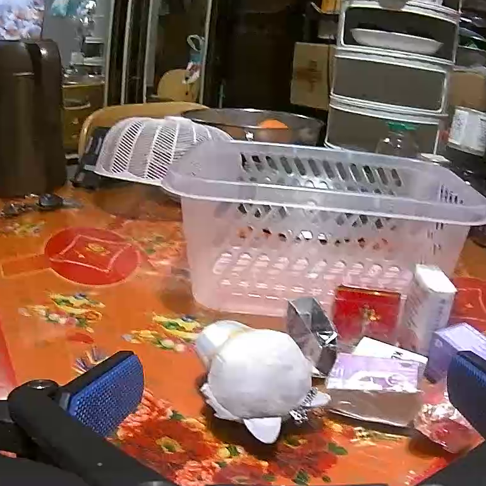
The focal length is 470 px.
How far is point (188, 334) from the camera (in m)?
0.397
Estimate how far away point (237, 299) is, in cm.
42.5
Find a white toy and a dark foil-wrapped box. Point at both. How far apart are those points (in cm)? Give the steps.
White toy: pixel (257, 371), depth ≈ 28.2 cm
Dark foil-wrapped box: pixel (310, 325), depth ≈ 37.0 cm
Offset in the image plane ≈ 3.8 cm
Depth offset = 37.0 - 28.2 = 8.8 cm
Distance = √(offset in the image plane² + depth offset²) = √(3.8² + 8.8²) = 9.6 cm
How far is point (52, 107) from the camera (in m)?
0.677
